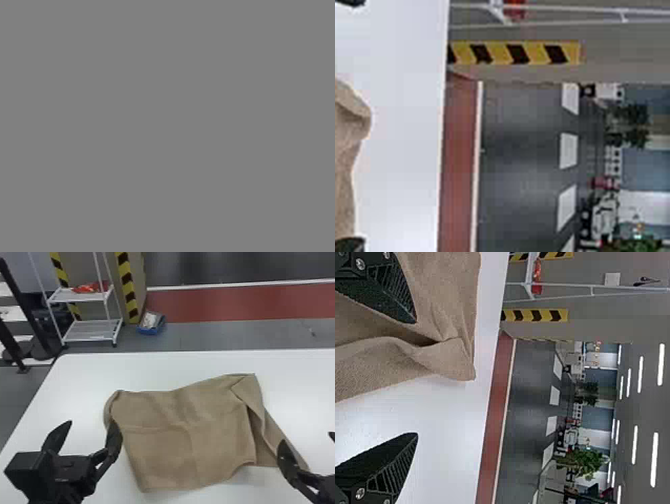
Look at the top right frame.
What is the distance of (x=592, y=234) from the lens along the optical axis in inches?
375.22

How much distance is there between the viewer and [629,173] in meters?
12.292

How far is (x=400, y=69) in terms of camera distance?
526 mm

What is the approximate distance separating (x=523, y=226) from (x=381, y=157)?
4332 mm

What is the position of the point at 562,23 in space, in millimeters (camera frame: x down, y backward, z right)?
(-478, -2092, 285)

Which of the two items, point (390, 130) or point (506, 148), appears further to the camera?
point (506, 148)

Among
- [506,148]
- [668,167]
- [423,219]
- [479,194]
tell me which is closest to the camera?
[423,219]

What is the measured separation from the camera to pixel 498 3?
1.962 metres

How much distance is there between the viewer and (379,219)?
496 mm

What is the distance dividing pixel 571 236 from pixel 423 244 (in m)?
7.906

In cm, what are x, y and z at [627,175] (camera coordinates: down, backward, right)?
(139.2, -1229.8, 348.3)

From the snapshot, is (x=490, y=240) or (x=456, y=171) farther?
(x=490, y=240)

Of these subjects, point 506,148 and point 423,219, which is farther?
point 506,148

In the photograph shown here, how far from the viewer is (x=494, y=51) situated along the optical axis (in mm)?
2255

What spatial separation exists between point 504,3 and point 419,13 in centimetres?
153.4

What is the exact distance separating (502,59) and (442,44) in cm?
164.5

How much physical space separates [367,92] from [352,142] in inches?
3.05

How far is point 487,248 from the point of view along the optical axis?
3547 millimetres

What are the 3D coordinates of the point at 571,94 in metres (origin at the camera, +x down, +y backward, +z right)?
(-0.533, -7.647, 1.185)

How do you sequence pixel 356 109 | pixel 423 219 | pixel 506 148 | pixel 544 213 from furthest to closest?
pixel 544 213 > pixel 506 148 > pixel 423 219 > pixel 356 109

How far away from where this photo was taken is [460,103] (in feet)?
9.566

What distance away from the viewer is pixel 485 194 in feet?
11.398

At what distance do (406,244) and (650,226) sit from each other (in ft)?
41.044
